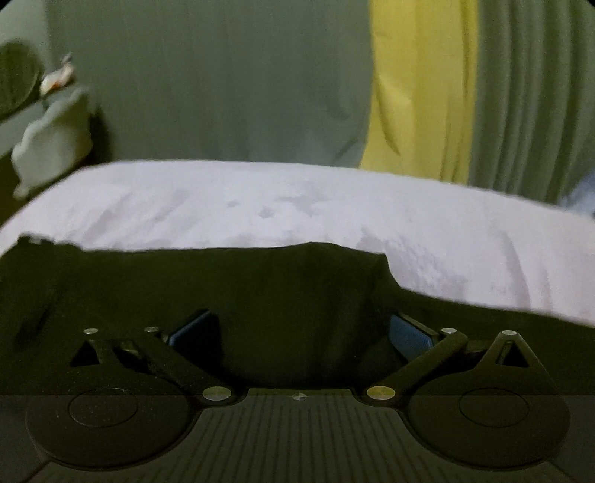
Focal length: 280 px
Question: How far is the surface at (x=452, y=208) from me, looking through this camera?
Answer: Roughly 22.7 centimeters.

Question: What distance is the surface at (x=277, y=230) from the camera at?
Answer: Roughly 21.8 centimeters.

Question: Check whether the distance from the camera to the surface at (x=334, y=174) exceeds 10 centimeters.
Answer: Yes.

